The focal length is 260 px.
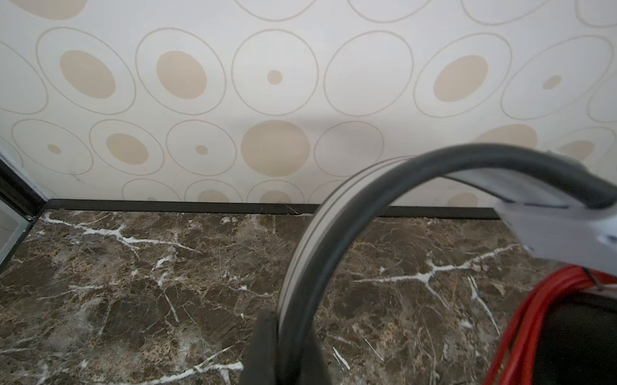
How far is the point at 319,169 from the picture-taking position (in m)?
0.429

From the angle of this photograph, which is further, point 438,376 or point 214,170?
point 214,170

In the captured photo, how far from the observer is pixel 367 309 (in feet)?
1.205

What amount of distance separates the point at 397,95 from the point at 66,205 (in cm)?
55.3

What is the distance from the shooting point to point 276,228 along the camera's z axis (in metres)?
0.423

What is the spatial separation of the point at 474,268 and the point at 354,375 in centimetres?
23.2

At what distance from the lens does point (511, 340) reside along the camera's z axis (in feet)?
0.499

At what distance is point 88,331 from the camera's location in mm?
312

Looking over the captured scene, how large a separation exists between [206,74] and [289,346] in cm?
30.6

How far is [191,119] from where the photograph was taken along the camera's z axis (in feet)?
1.116

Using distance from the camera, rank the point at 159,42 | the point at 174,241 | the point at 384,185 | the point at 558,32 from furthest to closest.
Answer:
1. the point at 174,241
2. the point at 558,32
3. the point at 159,42
4. the point at 384,185

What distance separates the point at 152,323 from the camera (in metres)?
0.327

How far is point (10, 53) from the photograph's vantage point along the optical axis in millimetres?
254

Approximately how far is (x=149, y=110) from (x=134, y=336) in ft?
0.884

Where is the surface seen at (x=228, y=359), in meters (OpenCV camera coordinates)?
(-0.097, 0.184, 0.316)

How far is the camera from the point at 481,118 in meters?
0.376

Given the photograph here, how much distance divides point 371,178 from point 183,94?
1.030 feet

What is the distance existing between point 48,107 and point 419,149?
51.9 centimetres

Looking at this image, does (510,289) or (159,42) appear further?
(510,289)

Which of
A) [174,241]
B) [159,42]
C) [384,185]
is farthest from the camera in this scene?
[174,241]

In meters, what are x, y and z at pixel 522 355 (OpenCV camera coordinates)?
(0.099, 0.070, 0.138)

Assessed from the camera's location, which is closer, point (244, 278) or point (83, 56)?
point (83, 56)

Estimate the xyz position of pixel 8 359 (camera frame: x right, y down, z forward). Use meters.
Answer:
(-0.356, 0.185, 0.286)
